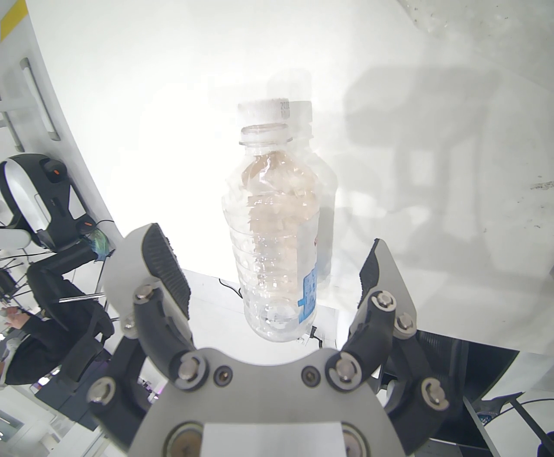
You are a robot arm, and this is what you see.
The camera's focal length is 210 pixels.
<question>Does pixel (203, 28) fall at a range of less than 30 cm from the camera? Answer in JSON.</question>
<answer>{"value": true}</answer>
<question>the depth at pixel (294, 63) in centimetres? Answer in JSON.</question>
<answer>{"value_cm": 12.2}</answer>
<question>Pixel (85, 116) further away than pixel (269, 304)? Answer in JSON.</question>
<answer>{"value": true}</answer>
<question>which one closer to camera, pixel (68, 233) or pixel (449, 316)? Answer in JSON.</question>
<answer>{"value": "pixel (449, 316)"}</answer>
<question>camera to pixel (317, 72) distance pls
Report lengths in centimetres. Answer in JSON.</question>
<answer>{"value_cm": 12.0}</answer>
